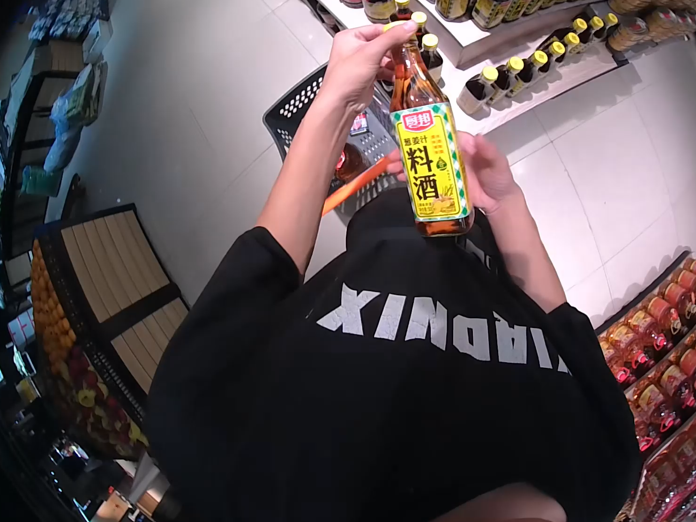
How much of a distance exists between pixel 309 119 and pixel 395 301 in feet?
0.668

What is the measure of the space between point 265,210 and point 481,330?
27.3cm

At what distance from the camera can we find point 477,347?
0.210m

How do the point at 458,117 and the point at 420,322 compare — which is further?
the point at 458,117

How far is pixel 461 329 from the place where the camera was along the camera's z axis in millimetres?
228

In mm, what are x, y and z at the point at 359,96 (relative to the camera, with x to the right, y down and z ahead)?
(7, -173, 268)

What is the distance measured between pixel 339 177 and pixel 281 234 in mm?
850

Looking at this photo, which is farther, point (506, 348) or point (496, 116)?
point (496, 116)

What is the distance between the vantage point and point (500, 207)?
0.323 m

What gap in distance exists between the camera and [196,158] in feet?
5.029

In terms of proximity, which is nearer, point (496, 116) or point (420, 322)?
point (420, 322)

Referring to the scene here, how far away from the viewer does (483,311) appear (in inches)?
9.97

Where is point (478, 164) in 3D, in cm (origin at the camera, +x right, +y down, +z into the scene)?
(14.8, -11.4, 29.5)

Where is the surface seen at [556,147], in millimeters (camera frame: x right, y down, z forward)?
(1053, -605, 1103)

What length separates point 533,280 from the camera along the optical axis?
1.079ft

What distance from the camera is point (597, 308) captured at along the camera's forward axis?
122.2 centimetres

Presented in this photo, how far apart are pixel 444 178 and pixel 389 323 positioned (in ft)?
0.505

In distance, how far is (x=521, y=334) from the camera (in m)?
0.227

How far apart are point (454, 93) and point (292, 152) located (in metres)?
0.613

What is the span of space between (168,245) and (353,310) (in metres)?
1.883

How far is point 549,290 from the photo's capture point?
321 millimetres
